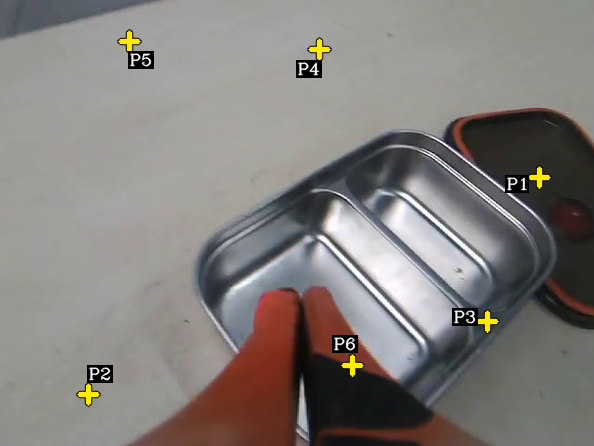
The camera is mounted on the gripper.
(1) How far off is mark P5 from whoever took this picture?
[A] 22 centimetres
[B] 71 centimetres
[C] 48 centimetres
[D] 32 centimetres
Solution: [C]
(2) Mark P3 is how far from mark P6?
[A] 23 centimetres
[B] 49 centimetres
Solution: [A]
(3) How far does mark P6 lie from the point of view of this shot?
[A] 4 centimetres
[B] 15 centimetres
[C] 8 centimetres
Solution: [C]
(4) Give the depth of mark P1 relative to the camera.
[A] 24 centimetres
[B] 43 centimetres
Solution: [B]
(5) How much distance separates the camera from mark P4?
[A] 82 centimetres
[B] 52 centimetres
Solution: [B]
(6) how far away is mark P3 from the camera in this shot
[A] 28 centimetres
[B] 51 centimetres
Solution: [A]
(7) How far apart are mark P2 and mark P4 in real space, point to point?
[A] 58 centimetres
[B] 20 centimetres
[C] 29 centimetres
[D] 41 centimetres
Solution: [D]
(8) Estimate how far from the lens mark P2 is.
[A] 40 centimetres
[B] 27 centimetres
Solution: [B]
